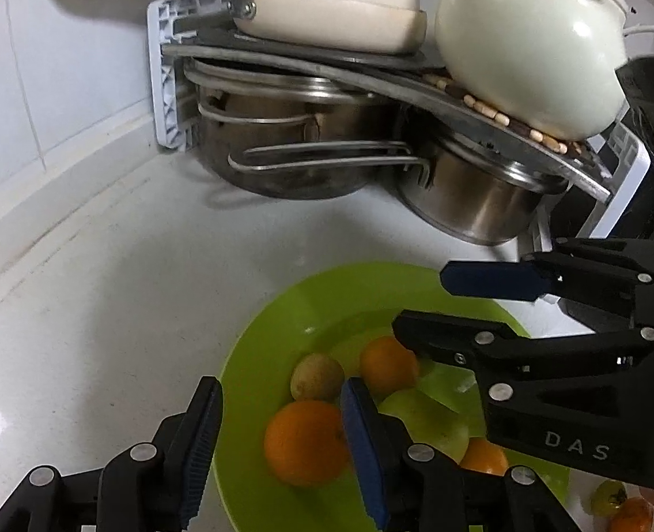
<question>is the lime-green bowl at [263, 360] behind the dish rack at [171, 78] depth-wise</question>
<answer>No.</answer>
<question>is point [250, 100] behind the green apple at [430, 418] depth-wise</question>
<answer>Yes.</answer>
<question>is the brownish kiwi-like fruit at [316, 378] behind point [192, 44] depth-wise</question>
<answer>No.</answer>
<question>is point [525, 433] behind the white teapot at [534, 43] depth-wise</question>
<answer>No.</answer>
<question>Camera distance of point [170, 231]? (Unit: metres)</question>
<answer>Maybe 0.262 metres.</answer>
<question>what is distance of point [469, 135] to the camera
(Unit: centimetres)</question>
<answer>25.9 centimetres from the camera.</answer>
